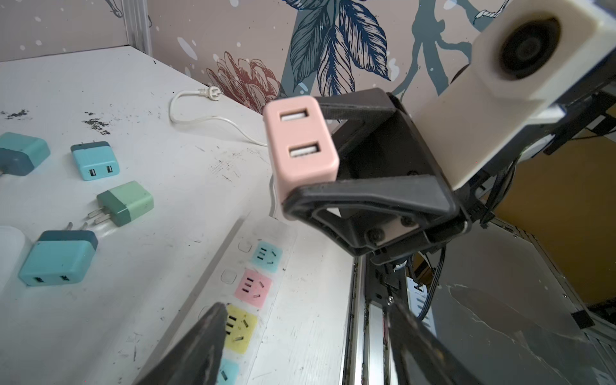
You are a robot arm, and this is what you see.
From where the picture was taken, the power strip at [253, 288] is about 25.2 centimetres away.
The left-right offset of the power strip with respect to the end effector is 6.0 centimetres to the left.
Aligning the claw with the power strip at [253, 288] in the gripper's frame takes 6.0 centimetres to the left and 12.3 centimetres down.
